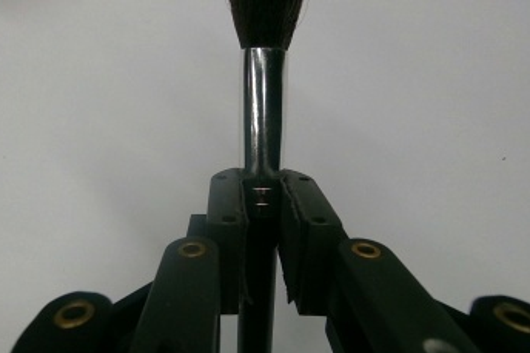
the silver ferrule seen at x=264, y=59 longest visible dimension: 30 millimetres.
